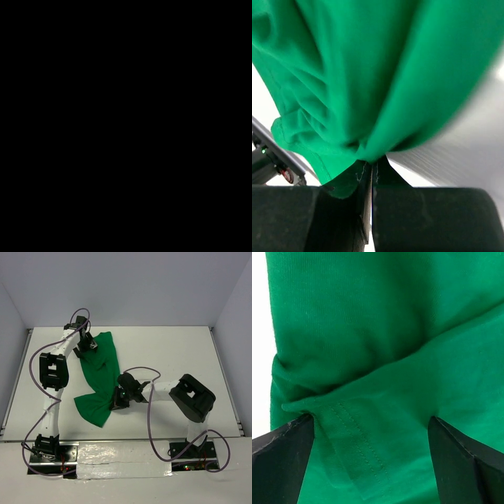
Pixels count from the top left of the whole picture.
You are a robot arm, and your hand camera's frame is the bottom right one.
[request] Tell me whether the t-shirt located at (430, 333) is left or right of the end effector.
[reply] right
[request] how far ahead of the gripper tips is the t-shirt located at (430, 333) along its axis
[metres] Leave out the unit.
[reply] 0.023
